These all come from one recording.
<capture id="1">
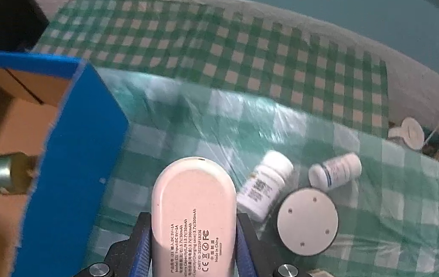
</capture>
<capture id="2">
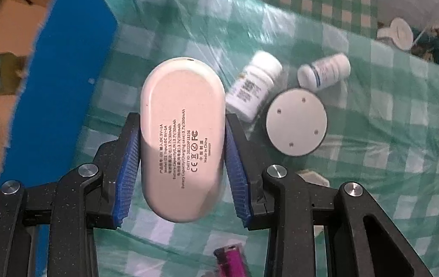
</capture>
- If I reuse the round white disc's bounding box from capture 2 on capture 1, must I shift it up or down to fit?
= down
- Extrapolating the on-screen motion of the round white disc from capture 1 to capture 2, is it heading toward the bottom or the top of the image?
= the top
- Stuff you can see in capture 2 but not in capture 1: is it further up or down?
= down
